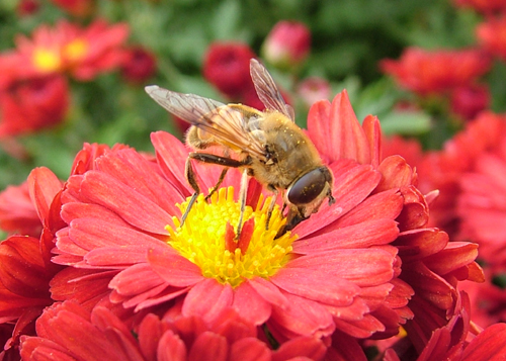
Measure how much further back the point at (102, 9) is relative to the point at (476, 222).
15.2 centimetres

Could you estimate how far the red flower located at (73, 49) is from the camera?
32.4 centimetres

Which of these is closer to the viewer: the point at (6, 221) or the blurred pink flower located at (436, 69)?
the point at (6, 221)

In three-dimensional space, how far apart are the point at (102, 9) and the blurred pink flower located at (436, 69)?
14.7 centimetres

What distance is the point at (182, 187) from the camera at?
16.5 centimetres

